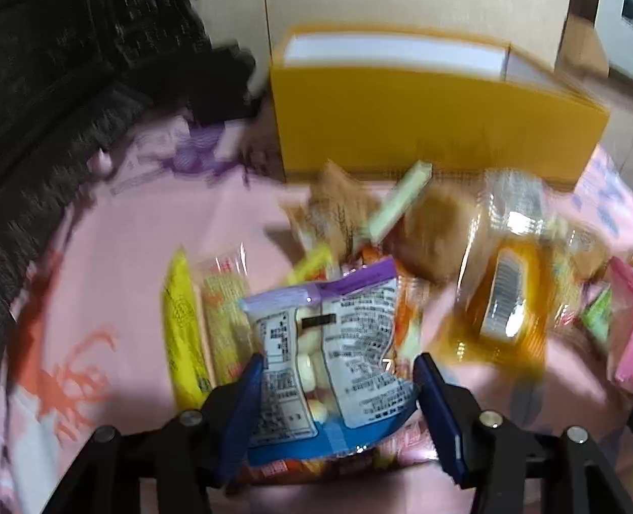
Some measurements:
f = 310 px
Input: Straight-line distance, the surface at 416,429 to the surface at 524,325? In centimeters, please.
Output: roughly 8.5 cm
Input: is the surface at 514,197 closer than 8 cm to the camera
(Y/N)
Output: N
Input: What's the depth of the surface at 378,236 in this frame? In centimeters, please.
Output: roughly 20.3 cm
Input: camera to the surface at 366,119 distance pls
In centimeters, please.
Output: roughly 22.8 cm
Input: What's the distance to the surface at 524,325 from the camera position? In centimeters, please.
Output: roughly 14.6 cm
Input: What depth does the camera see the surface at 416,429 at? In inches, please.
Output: roughly 5.6 in
